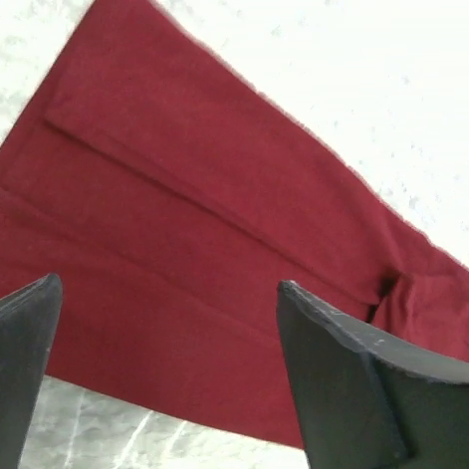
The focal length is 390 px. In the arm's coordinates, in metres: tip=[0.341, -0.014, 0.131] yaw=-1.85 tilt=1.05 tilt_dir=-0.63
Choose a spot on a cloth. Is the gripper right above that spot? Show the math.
Cloth: at (147, 181)
Spot straight below the gripper: (78, 279)
Offset right in the picture: about 0.046 m
Offset up in the picture: about 0.071 m
Picture right, in the arm's axes = (cos(yaw), sin(yaw)) = (cos(-1.85), sin(-1.85)) = (-0.276, -0.961)
Picture up, in the arm's axes = (-sin(yaw), cos(yaw)) = (0.961, -0.276)
Move = offset right * picture right + offset up * picture up = 0.046 * (-0.276, -0.961) + 0.071 * (0.961, -0.276) = (0.056, -0.064) m
Goal = tip + move = (0.341, -0.014) + (0.056, -0.064) = (0.397, -0.078) m
Length of the move = sqrt(0.056^2 + (-0.064)^2) = 0.085 m
Lined up (within 0.02 m)? 0.085 >= 0.02, so no
